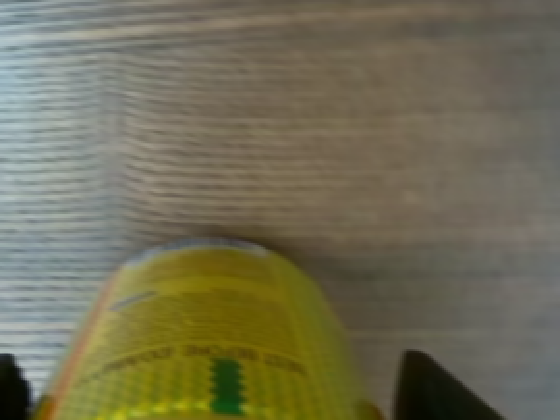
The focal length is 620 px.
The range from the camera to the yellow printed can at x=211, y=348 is 81 millimetres.
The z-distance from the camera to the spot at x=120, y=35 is 125 millimetres.
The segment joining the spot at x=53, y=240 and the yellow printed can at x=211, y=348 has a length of 68 millimetres.
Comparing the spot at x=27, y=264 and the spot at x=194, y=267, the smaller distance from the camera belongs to the spot at x=194, y=267.
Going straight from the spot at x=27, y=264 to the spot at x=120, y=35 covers 56 millimetres.
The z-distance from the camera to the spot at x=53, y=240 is 134 millimetres.
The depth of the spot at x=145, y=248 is 136 millimetres.
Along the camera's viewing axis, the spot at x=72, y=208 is 133 millimetres out.
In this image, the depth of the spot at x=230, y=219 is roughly 135 millimetres.
